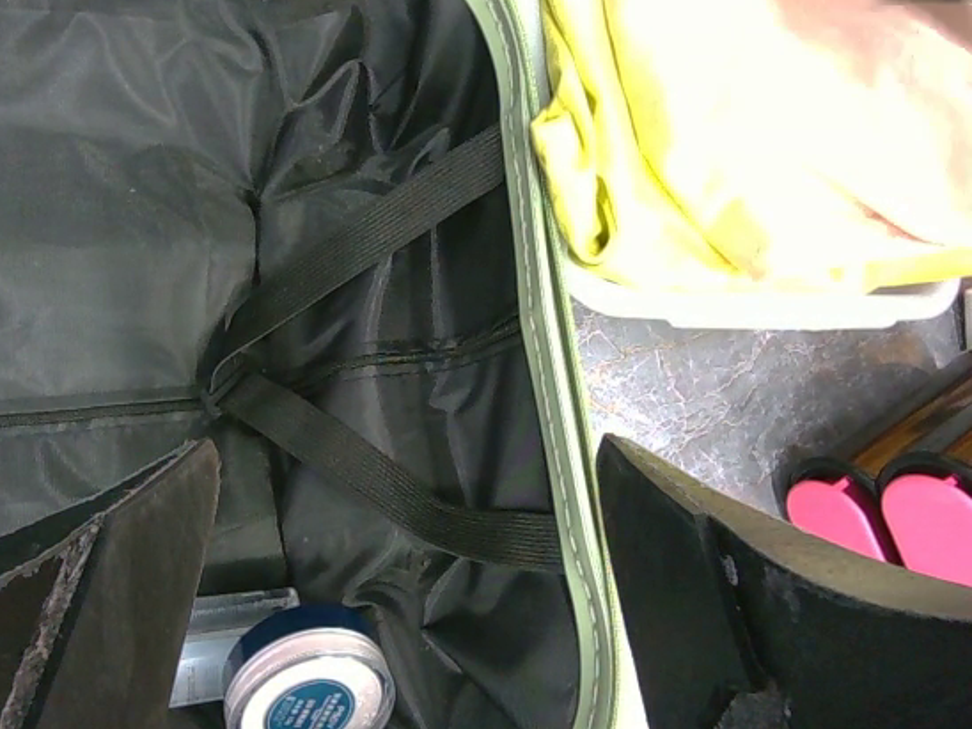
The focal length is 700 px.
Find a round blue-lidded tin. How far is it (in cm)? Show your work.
Pixel: (311, 694)
Edge pixels: (226, 717), (386, 663)
Size in the image = √((386 − 226)² + (717 − 663)²) = 169 px
Real size ≈ 6.1 cm
Distance = focal length × real size / size in the image = 700 × 6.1 / 169 = 25.3 cm
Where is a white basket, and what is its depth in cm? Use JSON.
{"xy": [813, 313], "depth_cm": 31.6}
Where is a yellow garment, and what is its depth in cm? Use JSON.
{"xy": [685, 188], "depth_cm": 27.6}
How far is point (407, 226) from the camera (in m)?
0.306
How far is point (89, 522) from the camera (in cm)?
9.7
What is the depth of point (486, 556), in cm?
28.3
